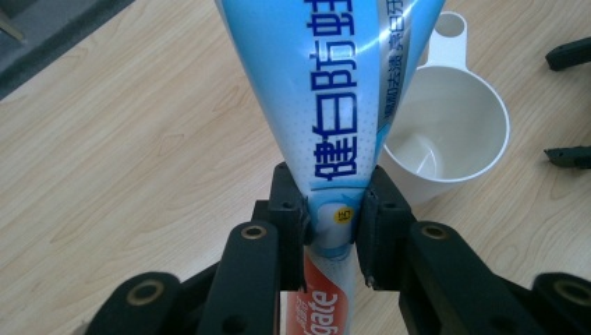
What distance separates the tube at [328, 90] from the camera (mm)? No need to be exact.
roughly 76 mm
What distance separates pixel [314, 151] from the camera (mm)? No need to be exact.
roughly 82 mm
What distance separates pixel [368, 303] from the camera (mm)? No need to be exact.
roughly 238 mm
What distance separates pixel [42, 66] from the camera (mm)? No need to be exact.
roughly 1155 mm
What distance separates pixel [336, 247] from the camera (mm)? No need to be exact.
roughly 94 mm
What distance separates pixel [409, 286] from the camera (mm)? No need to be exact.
roughly 75 mm
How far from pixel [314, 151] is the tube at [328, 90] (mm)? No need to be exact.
roughly 17 mm
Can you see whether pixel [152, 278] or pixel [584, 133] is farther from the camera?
pixel [584, 133]
